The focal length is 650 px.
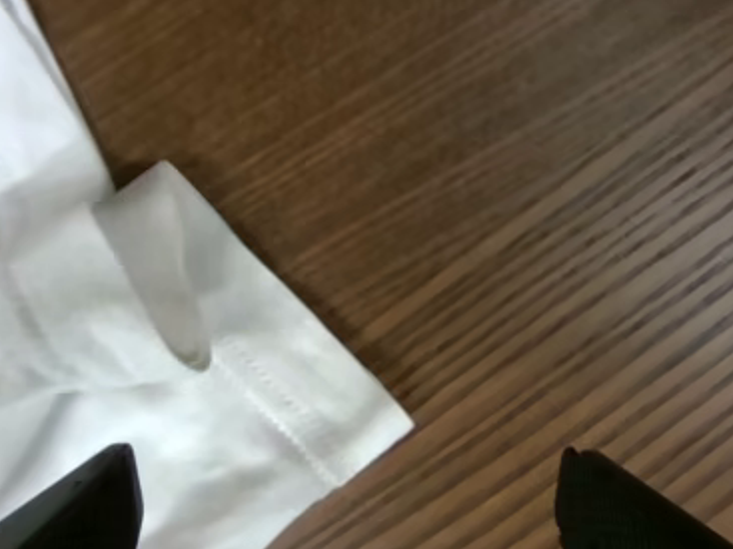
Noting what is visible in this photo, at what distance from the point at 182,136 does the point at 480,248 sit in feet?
0.25

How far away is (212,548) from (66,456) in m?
0.04

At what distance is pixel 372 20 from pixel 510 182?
51mm

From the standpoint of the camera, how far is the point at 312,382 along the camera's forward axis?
0.537 ft

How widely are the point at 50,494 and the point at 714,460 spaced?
0.17m

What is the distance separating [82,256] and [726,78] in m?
0.16

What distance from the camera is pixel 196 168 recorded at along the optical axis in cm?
15.0

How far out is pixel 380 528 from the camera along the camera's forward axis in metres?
0.17

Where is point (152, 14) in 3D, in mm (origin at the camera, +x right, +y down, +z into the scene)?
(-48, -59, 142)

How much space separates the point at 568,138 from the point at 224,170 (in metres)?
0.09

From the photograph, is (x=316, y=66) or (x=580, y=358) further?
(x=580, y=358)

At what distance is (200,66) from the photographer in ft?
0.48

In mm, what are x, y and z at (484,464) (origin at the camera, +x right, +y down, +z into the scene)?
(31, 50, 174)

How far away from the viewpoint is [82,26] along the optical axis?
14.1 cm

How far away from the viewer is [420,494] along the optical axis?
0.17 meters

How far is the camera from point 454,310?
165 mm

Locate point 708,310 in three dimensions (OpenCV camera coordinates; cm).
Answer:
(9.1, 0.9, 17.4)

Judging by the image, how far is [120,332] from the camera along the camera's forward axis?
141 mm

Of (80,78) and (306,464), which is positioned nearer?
(80,78)

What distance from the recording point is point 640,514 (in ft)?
0.24

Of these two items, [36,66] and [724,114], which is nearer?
[36,66]
